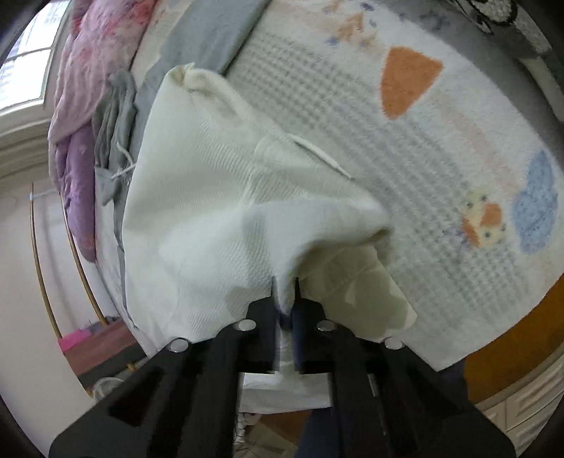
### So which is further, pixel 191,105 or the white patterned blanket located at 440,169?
pixel 191,105

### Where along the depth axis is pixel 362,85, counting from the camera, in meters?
about 0.111m

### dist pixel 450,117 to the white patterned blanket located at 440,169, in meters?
about 0.035m

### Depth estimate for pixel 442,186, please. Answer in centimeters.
about 10.6cm

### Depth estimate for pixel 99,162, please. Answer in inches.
about 14.7in

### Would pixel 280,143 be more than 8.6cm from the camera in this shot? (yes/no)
yes

